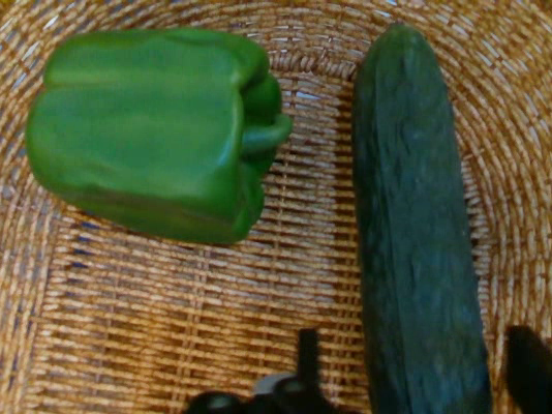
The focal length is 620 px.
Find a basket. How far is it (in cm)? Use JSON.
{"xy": [173, 343], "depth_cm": 24.9}
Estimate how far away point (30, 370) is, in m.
0.24
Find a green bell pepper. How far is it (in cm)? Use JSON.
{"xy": [153, 128], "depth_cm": 19.9}
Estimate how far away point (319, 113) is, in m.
0.26
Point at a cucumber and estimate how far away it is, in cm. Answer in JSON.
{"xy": [418, 269], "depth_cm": 19.9}
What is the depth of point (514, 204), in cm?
23.8
